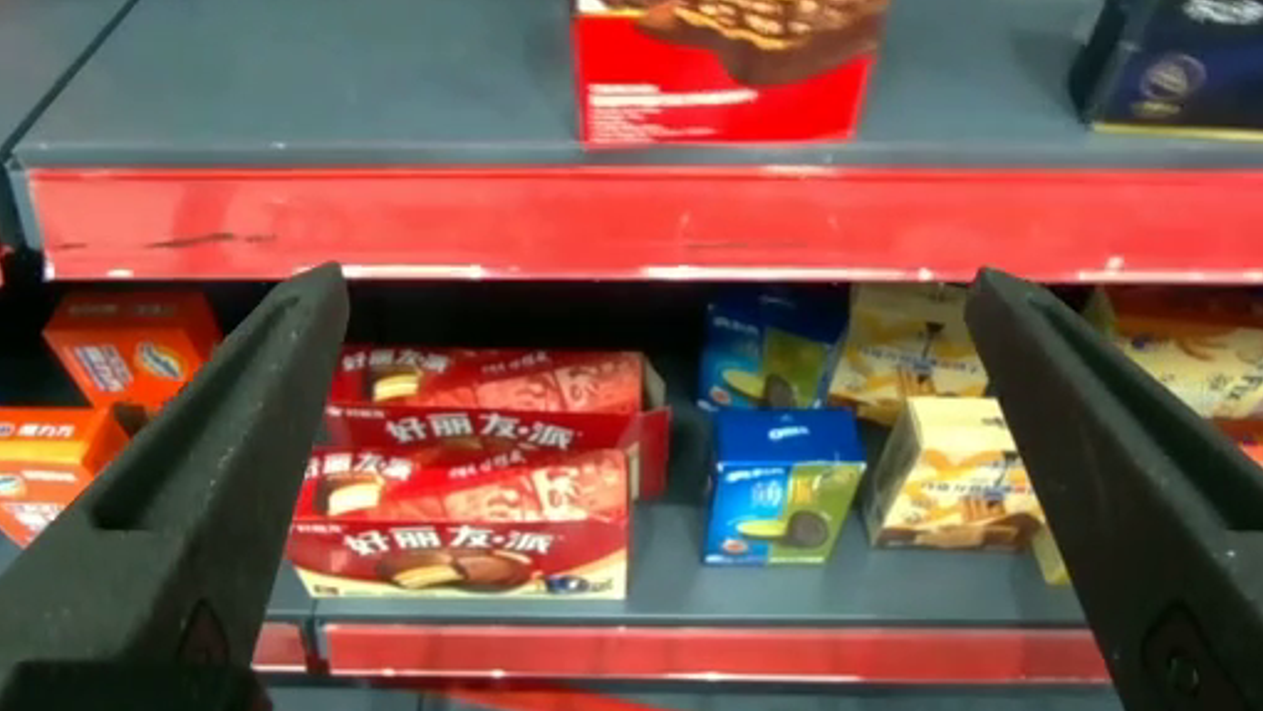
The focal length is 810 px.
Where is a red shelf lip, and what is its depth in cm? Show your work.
Location: (635, 224)
Edge pixels: (715, 167), (715, 278)
Size in the image = 278 - 167 = 111 px
Physical size ≈ 3.5 cm
Depth = focal length · physical size / size in the image = 810 · 3.5 / 111 = 25.5 cm
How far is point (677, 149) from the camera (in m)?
0.247
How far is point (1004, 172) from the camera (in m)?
0.251
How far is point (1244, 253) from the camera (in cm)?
25.9
